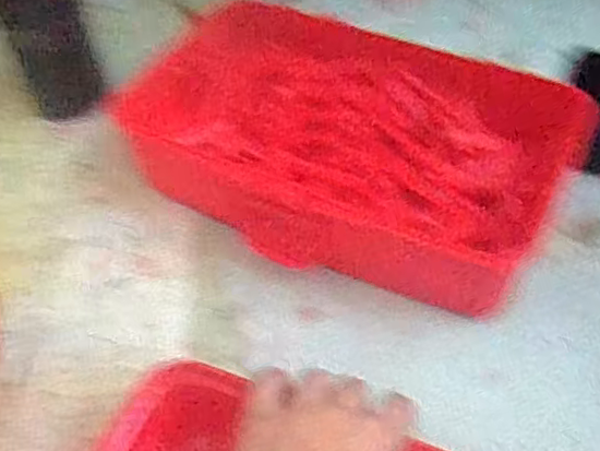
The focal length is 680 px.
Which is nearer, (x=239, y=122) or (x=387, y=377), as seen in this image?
(x=387, y=377)

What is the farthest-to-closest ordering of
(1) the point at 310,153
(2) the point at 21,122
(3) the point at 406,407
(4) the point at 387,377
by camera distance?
(2) the point at 21,122 > (1) the point at 310,153 > (4) the point at 387,377 > (3) the point at 406,407

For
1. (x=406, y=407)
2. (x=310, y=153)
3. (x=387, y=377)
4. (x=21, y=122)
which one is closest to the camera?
(x=406, y=407)

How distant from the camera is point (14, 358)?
51.0 centimetres

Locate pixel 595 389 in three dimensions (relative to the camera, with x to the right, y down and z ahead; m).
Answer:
(0.205, 0.114, 0.468)

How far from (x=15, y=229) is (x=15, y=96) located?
17.3 cm

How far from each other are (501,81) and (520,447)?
0.983ft

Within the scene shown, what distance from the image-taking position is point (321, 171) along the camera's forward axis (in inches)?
22.45

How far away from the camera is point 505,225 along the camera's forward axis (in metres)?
0.528

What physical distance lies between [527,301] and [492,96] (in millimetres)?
181

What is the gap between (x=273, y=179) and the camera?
1.856ft

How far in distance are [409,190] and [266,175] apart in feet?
0.391

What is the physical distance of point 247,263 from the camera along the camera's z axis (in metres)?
0.551

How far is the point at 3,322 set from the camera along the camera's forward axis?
20.71 inches

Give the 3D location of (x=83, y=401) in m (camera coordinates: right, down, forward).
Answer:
(-0.154, 0.125, 0.492)

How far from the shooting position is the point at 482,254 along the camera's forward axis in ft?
1.727

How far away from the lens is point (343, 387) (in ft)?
1.264

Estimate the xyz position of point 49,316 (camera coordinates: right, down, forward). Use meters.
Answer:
(-0.193, 0.070, 0.533)

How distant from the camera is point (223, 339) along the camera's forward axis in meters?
0.513

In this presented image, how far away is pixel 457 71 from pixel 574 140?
119 millimetres

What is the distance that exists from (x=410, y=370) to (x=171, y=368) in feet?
0.581

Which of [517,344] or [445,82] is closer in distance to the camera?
[517,344]

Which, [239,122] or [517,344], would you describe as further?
[239,122]
